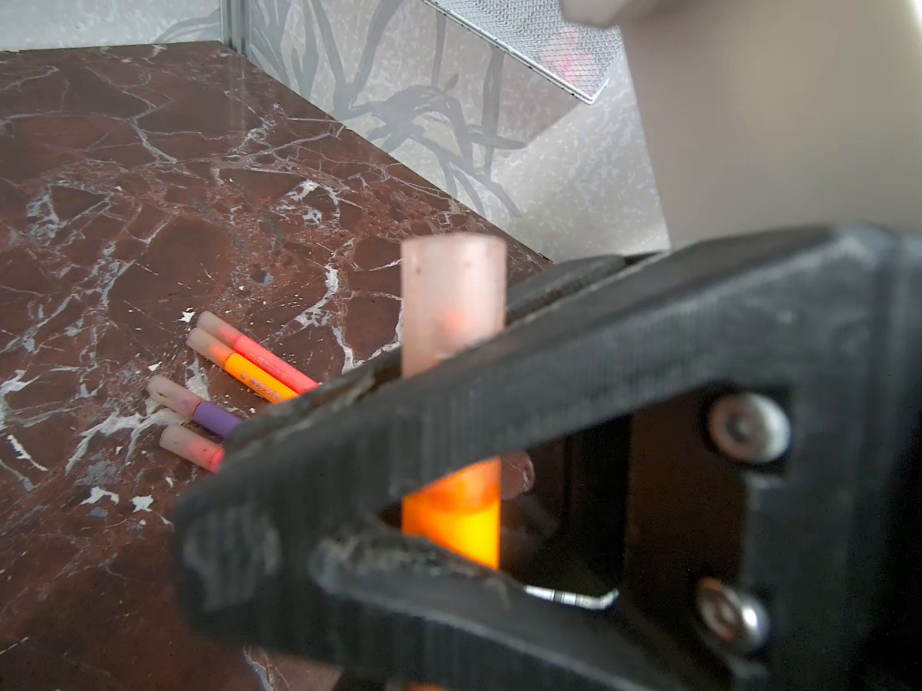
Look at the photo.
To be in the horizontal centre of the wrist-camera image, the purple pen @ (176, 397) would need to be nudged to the right.
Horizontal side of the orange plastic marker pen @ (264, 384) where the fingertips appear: right
